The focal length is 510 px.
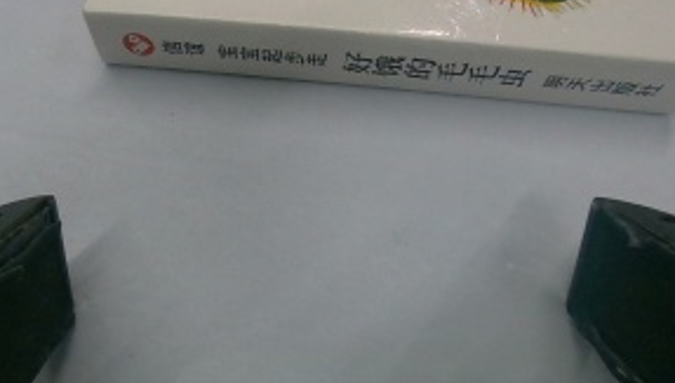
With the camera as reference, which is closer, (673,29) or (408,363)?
(408,363)

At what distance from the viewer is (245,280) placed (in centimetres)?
9.7

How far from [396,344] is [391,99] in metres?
0.055

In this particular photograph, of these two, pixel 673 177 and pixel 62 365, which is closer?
pixel 62 365

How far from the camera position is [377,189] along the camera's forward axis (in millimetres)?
109

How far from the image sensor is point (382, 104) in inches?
4.66

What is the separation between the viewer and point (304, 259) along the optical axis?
0.100 m

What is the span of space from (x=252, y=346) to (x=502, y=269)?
51 millimetres

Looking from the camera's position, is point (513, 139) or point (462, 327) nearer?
point (462, 327)

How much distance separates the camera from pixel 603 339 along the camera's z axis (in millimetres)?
84

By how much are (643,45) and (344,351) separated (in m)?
0.087

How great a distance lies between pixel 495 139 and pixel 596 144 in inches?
0.89

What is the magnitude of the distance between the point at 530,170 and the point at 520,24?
0.031 meters

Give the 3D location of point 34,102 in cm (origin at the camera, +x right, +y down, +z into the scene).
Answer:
(-6.8, -2.0, 10.9)

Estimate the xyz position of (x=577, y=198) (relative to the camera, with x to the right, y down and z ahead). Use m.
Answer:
(0.050, 0.002, 0.113)

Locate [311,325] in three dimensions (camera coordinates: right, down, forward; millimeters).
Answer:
(-5, 25, 94)

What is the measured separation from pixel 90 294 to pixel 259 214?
3.6 cm

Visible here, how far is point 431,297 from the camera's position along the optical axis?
0.326 ft

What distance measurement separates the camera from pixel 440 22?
0.363 ft

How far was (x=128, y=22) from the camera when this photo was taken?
10.6cm

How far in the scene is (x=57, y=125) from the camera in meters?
0.107
